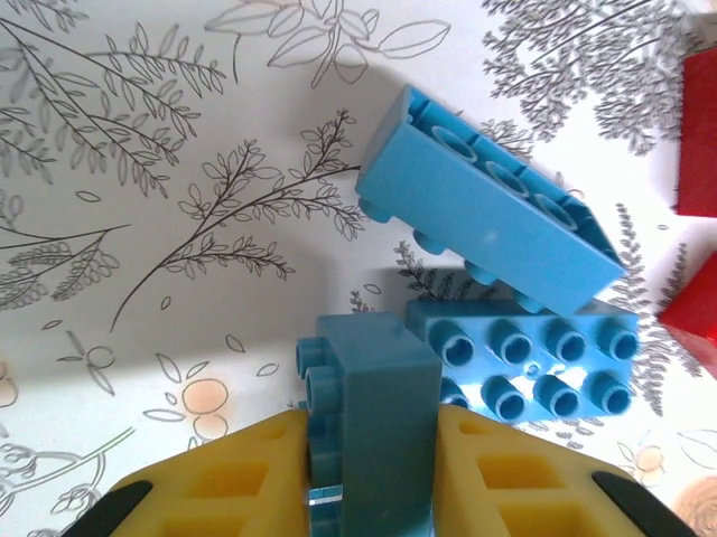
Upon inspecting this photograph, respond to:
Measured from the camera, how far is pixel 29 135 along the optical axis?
0.11 m

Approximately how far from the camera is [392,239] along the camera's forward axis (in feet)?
0.42

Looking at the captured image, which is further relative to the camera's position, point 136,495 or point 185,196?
point 185,196

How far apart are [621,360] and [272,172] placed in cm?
10.9

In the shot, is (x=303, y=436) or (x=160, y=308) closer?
(x=303, y=436)

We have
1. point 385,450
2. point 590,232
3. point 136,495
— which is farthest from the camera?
point 590,232

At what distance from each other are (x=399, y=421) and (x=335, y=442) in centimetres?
1.3

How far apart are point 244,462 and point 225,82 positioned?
9.2 centimetres

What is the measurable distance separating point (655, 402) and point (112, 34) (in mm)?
202

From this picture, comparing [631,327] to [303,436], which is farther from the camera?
[631,327]

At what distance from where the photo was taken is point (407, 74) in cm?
12.0

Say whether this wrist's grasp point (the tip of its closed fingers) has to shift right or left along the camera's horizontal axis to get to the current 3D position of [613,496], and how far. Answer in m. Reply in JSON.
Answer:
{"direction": "right", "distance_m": 0.032}

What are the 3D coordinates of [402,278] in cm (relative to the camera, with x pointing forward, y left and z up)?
(13.0, -1.2, -0.3)

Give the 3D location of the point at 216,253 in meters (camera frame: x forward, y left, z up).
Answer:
(0.120, 0.040, 0.004)

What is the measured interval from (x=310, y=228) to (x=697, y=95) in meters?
0.12

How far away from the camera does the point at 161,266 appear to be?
0.12 metres

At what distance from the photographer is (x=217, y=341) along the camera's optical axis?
0.12 metres

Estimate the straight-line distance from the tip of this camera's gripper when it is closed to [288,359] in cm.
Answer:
4.3

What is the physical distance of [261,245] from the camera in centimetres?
12.2

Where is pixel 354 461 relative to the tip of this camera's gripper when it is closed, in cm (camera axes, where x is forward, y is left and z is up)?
(-1.4, 0.3, -0.1)

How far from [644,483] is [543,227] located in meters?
0.12

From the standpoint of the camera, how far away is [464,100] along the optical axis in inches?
4.87

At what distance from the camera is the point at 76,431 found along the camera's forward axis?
12.3 cm

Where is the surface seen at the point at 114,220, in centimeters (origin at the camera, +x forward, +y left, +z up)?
(11.5, 6.6, 1.3)

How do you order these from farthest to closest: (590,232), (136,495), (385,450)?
(590,232), (385,450), (136,495)

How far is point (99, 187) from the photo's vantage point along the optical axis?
11.3cm

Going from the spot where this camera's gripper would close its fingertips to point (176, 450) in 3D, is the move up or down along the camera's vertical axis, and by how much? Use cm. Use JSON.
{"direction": "down", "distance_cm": 1.9}
